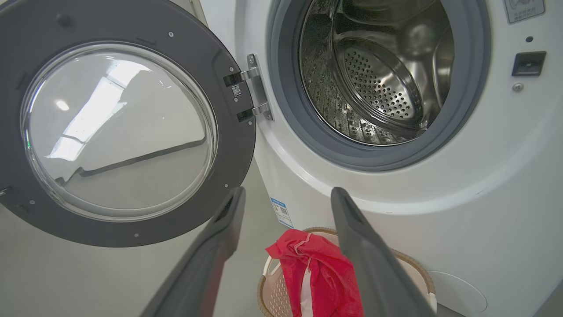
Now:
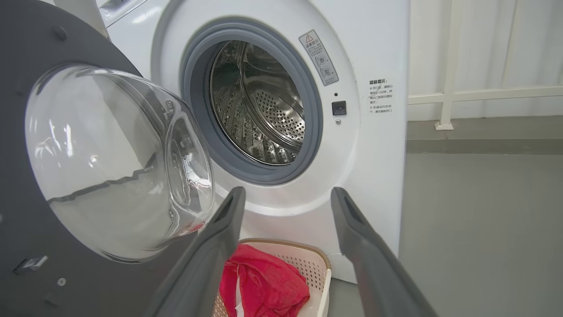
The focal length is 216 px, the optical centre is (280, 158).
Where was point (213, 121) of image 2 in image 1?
[298, 83]
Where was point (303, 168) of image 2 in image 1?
[427, 154]
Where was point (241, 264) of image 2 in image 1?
[314, 258]
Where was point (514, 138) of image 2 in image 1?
out of view
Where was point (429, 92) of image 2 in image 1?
out of view
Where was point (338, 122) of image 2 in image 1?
[517, 88]
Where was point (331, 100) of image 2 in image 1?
[517, 49]
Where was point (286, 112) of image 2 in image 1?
[383, 79]
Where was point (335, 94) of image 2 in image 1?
[528, 39]
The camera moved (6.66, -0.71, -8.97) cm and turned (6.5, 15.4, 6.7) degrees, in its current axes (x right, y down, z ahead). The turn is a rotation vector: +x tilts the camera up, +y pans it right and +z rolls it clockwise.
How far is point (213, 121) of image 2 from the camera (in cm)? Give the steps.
In image 1: (298, 83)
Lens distortion: small
Corrected for the turn = (298, 83) rotated by (-6.5, -15.4, -6.7) degrees = (232, 110)
Disparity in x = 232 - 213 = 19 px
Pixels from centre = 232 - 280 = -48 px
Depth = (focal length × move right - pixels from centre × move ahead) / disparity = (216 × 6.66 - (-48) × (-8.97)) / 19 = (1438.56 - 430.56) / 19 = 1008 / 19 = 53.1 cm
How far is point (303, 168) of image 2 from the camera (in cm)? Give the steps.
In image 1: (427, 154)
Lens distortion: small
Corrected for the turn = (427, 154) rotated by (-6.5, -15.4, -6.7) degrees = (354, 166)
Disparity in x = 354 - 303 = 51 px
Pixels from centre = 354 - 280 = 74 px
Depth = (focal length × move right - pixels from centre × move ahead) / disparity = (216 × 6.66 - 74 × (-8.97)) / 51 = (1438.56 - (-663.78)) / 51 = 2102.34 / 51 = 41.2 cm
